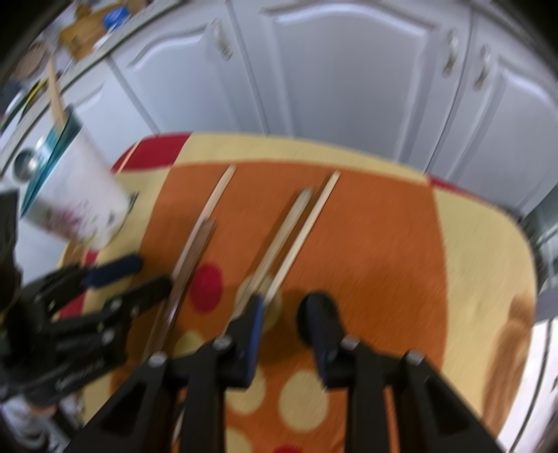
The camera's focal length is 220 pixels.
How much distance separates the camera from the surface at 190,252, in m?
0.157 metres
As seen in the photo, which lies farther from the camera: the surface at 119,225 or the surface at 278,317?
The surface at 119,225
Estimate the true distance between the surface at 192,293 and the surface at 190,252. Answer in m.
0.032 metres
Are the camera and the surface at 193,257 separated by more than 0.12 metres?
Yes
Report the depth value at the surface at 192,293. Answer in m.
0.149 metres
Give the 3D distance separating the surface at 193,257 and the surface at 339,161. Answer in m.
0.146 metres
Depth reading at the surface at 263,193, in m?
0.173 metres
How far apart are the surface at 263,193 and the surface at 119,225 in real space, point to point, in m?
0.170 metres
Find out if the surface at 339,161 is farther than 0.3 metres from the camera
No
